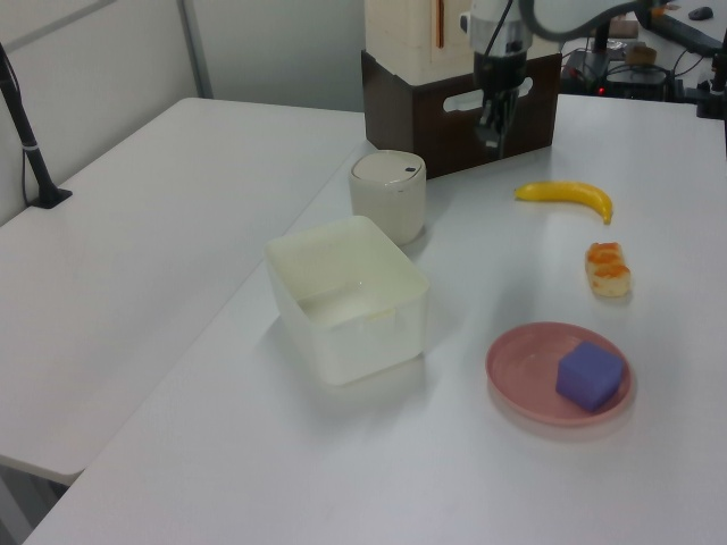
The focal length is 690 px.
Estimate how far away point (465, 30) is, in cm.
102.1
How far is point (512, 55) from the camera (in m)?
0.95
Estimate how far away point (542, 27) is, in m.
0.83
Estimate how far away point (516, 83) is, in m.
0.99
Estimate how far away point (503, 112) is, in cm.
102.9
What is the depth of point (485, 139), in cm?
105.4
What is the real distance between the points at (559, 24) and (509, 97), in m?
0.22
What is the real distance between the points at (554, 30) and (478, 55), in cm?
18.5
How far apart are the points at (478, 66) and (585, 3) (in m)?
0.21
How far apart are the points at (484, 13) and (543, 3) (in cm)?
13.4
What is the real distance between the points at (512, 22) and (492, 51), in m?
0.05
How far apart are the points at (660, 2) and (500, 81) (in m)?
0.24
